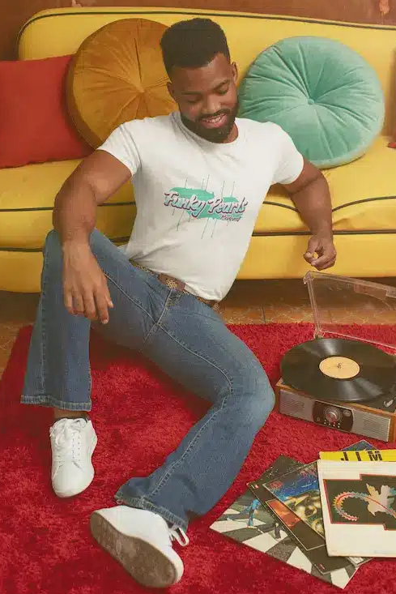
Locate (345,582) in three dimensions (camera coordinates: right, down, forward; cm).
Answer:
(28, 53, 125)

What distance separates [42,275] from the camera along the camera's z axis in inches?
59.4

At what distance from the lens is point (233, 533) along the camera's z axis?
1369mm

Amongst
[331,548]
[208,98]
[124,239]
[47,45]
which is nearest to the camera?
[331,548]

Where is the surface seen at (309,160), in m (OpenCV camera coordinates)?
(0.36, -0.44, 2.16)

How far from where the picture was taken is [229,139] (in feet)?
5.54

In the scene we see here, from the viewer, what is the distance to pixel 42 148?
227 cm

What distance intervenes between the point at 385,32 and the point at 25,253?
5.33 ft

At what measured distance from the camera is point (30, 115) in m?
2.29

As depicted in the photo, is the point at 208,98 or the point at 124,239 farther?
the point at 124,239

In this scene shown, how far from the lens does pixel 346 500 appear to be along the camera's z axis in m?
1.41

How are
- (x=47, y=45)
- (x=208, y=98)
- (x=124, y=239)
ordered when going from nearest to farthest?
(x=208, y=98), (x=124, y=239), (x=47, y=45)

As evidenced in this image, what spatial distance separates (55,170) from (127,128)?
0.63 meters

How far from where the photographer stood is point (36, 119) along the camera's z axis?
229cm

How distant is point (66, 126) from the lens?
231cm

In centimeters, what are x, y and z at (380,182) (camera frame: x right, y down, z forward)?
(56, -35, 206)

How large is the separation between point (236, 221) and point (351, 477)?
0.68 m

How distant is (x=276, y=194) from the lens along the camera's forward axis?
2.04 meters

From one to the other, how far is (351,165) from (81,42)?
1.11m

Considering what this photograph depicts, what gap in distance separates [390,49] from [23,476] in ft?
6.75

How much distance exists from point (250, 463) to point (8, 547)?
0.56 meters

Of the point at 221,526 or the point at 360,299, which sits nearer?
the point at 221,526

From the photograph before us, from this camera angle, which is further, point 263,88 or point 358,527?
point 263,88
